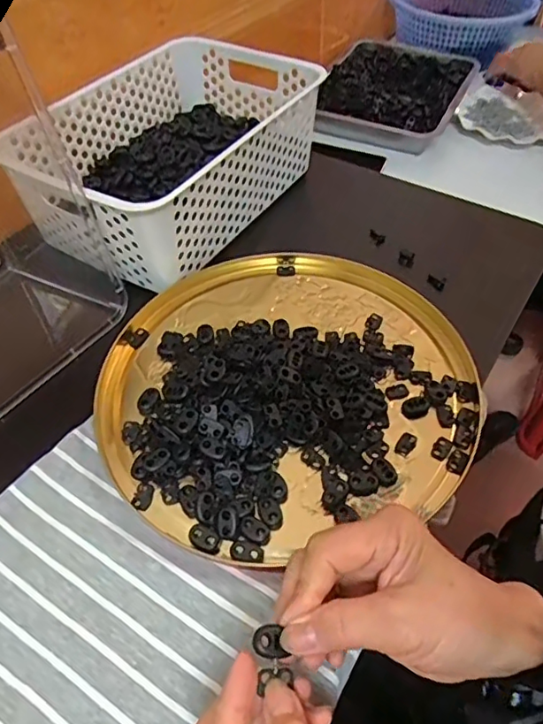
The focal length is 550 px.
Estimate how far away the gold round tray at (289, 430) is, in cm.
44.4
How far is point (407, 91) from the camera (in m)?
0.93
